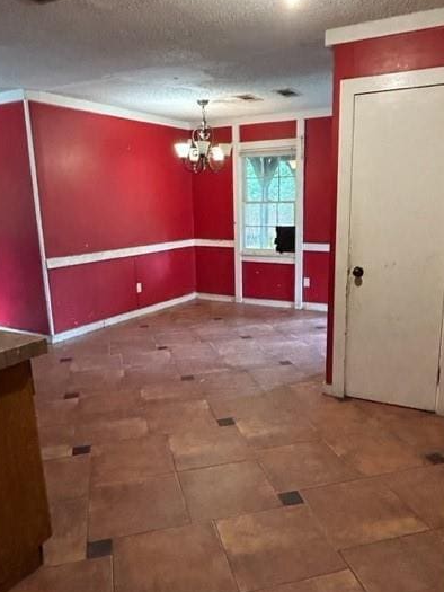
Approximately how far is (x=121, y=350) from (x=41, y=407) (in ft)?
4.54

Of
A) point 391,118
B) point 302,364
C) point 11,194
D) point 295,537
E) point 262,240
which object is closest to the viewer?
point 295,537

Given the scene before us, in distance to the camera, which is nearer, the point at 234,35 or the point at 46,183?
the point at 234,35

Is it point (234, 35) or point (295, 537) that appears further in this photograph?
point (234, 35)

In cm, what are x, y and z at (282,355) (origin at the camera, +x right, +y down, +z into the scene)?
(56, 56, 441)

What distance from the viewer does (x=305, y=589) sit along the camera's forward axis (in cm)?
170

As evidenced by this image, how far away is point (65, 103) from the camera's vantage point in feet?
16.2

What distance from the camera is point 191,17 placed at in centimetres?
282

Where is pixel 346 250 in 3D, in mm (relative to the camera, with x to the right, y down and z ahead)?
(844, -303, 3215)

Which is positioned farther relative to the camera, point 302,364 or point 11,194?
point 11,194

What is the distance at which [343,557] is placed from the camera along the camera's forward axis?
73.0 inches

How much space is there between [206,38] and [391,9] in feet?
3.76

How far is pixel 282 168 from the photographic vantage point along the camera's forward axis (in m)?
6.26

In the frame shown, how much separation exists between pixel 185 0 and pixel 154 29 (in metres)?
0.49

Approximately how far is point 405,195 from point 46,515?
2.62 m

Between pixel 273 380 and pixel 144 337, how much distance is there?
1864mm

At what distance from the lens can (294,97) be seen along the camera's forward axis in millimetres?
5123

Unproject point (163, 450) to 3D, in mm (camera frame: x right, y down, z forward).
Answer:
(-338, 903, 2750)

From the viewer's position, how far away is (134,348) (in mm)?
4751

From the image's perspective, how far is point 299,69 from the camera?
3983mm

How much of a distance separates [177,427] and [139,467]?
1.58 ft

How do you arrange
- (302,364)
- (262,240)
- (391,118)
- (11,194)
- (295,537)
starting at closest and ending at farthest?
1. (295,537)
2. (391,118)
3. (302,364)
4. (11,194)
5. (262,240)

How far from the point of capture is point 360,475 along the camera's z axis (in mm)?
2424
